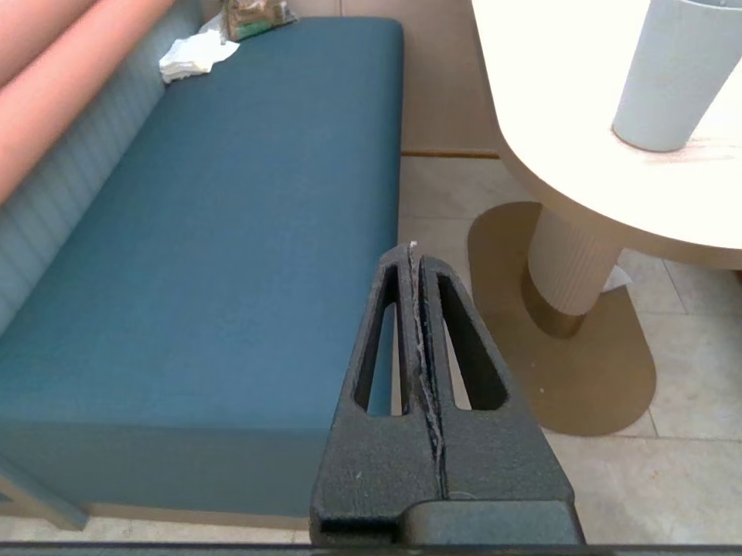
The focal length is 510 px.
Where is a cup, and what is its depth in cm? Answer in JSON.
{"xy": [699, 32], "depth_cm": 32.9}
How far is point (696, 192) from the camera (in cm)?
36.5
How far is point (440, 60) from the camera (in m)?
1.507
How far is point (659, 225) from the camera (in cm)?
33.7
